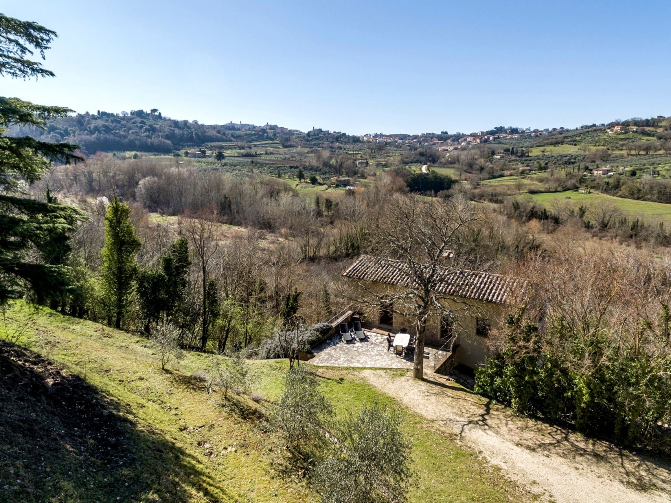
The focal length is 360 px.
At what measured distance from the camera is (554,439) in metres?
11.2

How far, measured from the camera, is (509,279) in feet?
64.3

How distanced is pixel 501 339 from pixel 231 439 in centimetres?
1146

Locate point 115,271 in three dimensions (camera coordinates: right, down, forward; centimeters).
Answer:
(-1233, 114, 2014)

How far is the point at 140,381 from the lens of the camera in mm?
11946

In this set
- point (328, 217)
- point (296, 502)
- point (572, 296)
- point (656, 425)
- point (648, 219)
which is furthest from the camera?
point (328, 217)

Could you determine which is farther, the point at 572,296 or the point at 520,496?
the point at 572,296

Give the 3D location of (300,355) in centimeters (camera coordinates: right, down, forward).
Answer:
(-181, 529, 1829)

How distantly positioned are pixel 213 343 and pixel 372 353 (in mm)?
10754

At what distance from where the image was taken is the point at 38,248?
827cm

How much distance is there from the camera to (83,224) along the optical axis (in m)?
25.8

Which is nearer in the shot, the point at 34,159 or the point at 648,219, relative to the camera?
the point at 34,159

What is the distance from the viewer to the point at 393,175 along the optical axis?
210 feet

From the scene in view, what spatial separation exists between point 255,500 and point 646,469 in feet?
34.2

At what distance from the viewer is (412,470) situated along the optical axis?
30.6ft

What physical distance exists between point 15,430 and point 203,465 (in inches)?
147

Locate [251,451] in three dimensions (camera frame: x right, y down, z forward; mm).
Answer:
(-2196, 5218, 9360)

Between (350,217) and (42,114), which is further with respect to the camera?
(350,217)

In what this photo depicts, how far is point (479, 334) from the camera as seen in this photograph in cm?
1933

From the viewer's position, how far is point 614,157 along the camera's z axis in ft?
228

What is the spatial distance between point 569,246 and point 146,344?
26934mm

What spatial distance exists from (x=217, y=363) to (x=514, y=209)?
4136 cm

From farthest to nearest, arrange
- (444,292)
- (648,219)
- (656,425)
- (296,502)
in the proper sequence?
(648,219), (444,292), (656,425), (296,502)
